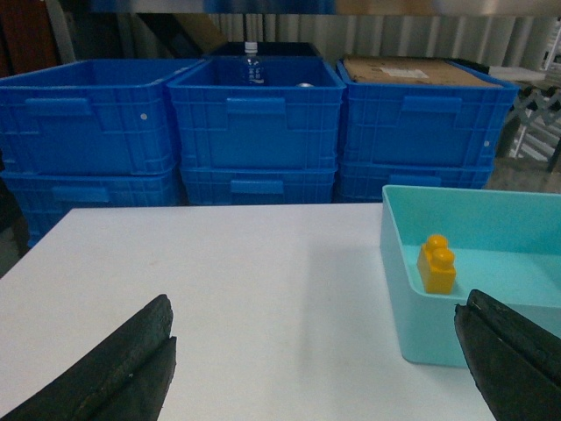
the yellow two-stud block at <435, 262> lateral offset from jaws: 0.177 m right
